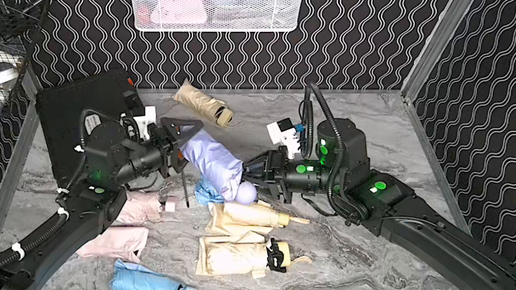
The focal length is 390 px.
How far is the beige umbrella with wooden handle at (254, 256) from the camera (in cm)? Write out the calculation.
Physical span: about 9.3 cm
Edge pixels: (254, 235), (254, 278)
Span in pixels = 278 - 235 = 43 px
Depth = focal length * physical span / span in pixels = 390 * 9.3 / 43 = 84.3 cm
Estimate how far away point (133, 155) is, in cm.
69.4
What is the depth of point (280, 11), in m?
0.975
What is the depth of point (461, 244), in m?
0.482
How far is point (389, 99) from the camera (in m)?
1.212
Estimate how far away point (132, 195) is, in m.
0.935
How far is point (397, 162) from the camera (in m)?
1.066
